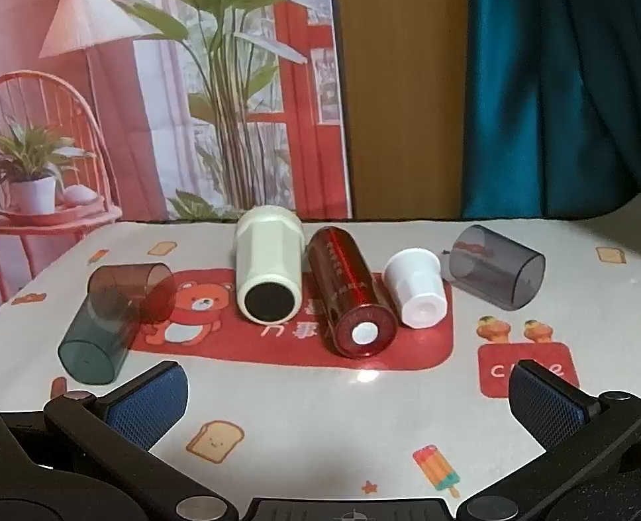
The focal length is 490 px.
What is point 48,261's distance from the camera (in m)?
1.087

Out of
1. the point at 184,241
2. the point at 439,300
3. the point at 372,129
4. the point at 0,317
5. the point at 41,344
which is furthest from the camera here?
the point at 372,129

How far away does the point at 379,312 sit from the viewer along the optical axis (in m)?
0.461

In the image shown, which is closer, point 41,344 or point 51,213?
point 41,344

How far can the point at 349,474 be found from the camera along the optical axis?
1.173 feet

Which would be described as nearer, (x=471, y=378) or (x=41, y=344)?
(x=471, y=378)

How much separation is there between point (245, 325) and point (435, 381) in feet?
0.738

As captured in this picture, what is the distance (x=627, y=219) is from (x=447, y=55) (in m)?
0.361

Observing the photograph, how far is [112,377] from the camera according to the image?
1.537 feet

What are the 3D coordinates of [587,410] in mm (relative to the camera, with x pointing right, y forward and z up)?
(52, 84, -30)

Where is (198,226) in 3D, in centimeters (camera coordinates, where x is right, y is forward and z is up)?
(-20.6, 81.4, 5.7)

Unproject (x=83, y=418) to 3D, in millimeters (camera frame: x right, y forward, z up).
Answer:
(-44, 81, -29)

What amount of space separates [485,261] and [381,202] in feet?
1.347

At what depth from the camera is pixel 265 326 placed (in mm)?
543

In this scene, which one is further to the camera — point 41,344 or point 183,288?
point 183,288

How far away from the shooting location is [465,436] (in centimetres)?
37.4

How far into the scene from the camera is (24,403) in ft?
1.467

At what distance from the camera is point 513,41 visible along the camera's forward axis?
557mm

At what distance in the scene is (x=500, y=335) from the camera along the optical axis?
0.481 m

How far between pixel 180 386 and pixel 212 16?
34.05 inches

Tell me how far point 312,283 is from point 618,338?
358mm

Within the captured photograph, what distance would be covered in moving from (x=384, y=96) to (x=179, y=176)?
1.489 feet

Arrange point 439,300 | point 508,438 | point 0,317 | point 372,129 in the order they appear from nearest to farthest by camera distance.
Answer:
point 508,438 < point 439,300 < point 0,317 < point 372,129
